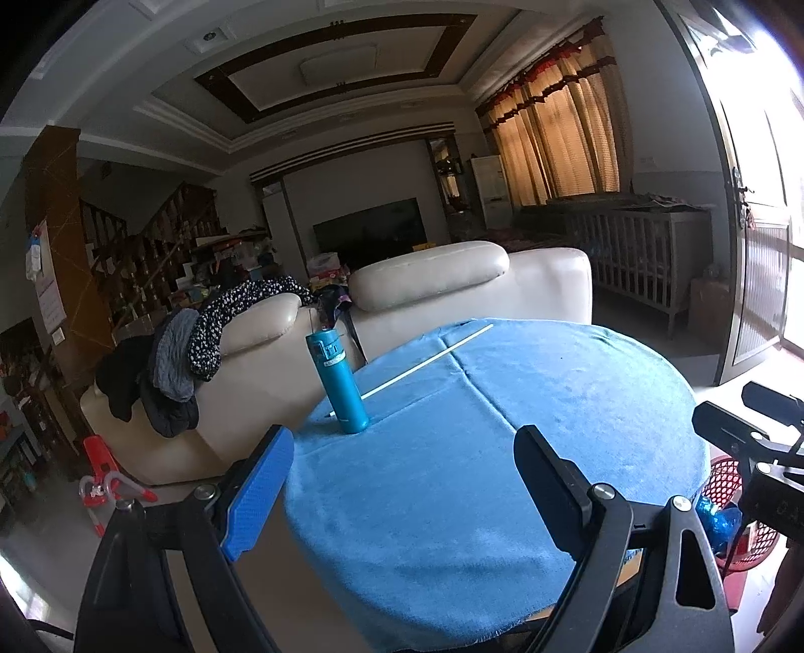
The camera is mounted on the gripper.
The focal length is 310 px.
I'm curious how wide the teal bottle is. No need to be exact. 6 centimeters
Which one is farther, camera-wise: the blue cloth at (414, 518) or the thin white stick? the thin white stick
